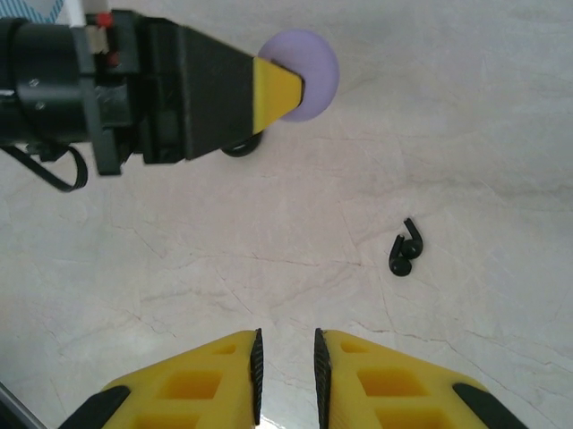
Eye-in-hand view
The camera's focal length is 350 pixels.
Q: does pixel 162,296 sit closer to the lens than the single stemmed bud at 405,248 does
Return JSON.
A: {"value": false}
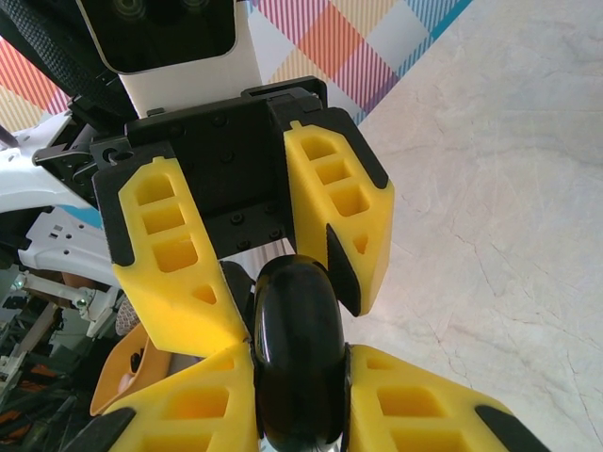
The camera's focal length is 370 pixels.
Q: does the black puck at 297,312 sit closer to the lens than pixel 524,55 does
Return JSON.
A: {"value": true}
